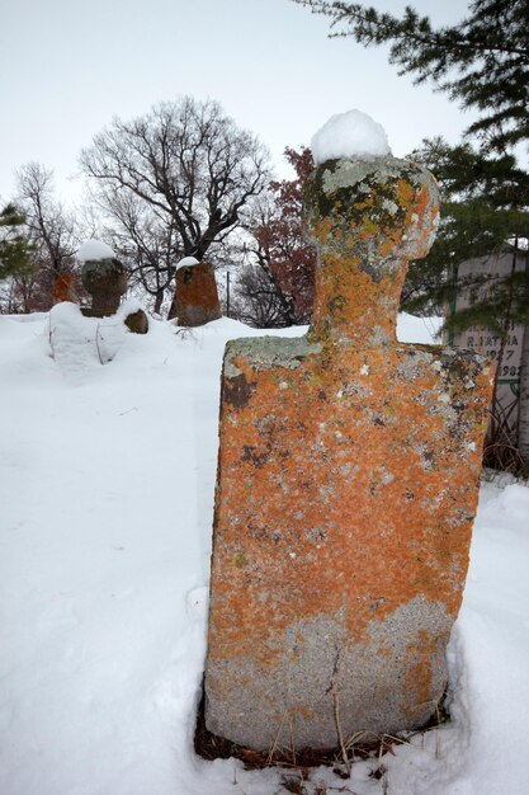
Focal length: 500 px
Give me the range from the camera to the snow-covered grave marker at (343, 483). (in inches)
Its depth is about 36.2 inches.
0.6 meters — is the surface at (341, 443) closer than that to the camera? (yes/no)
no
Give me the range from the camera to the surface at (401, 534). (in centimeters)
Around 94.2 centimeters.
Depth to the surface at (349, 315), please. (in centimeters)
It's 89.9 centimeters away.
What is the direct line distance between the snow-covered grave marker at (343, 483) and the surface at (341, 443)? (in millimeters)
roughly 74 millimeters
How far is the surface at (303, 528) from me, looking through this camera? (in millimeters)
That's 925 millimeters.
